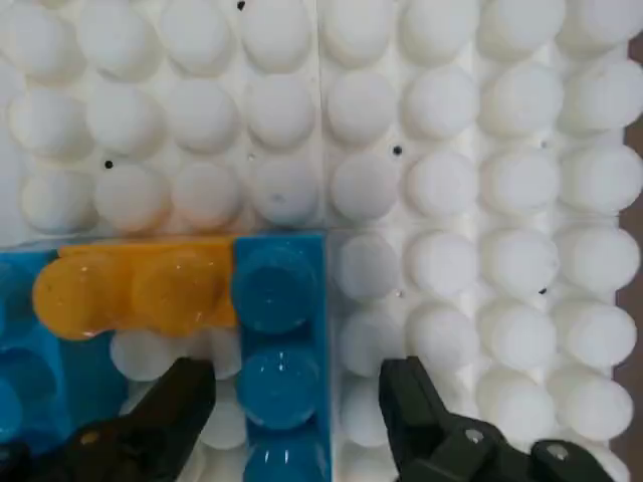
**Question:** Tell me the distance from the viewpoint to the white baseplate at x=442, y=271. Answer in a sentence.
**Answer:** The white baseplate at x=442, y=271 sits 6.0 in from the camera.

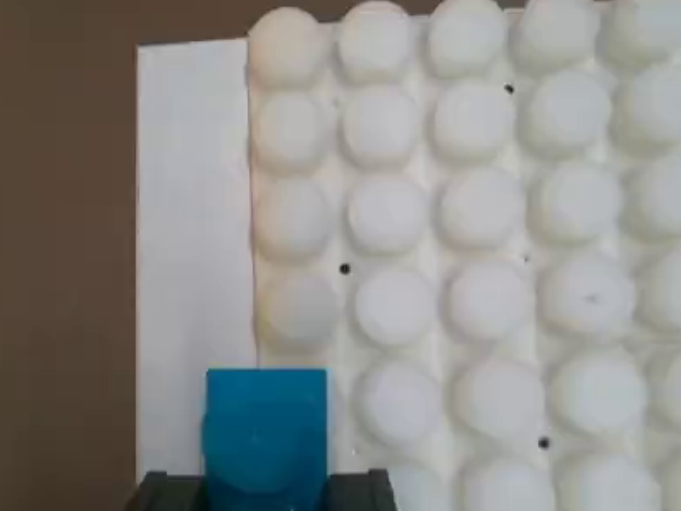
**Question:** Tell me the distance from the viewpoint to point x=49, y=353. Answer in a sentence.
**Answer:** Point x=49, y=353 sits 9.5 in from the camera.

